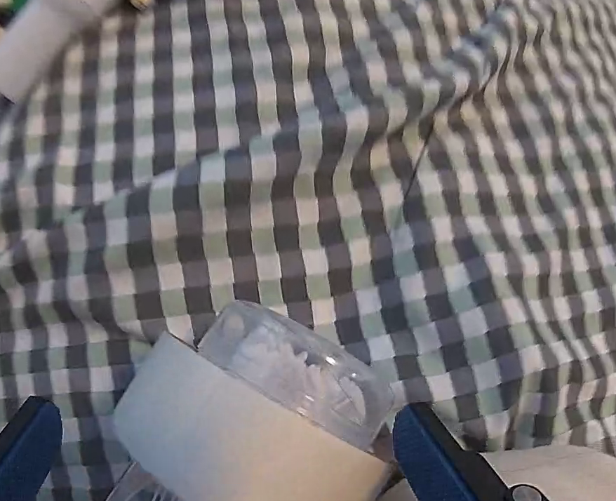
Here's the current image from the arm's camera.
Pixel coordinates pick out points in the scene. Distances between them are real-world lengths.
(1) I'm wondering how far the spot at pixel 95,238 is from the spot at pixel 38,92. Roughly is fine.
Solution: I get 0.10m.
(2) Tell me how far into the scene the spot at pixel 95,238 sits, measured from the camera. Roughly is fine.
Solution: It's 0.15m away.
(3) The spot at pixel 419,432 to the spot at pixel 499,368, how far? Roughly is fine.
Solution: Approximately 0.06m.
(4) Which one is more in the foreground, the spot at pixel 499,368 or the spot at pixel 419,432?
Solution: Should be the spot at pixel 419,432.
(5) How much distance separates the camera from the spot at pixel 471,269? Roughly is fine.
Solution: Its depth is about 0.16m.
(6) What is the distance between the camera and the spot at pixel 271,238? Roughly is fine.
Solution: Approximately 0.16m.
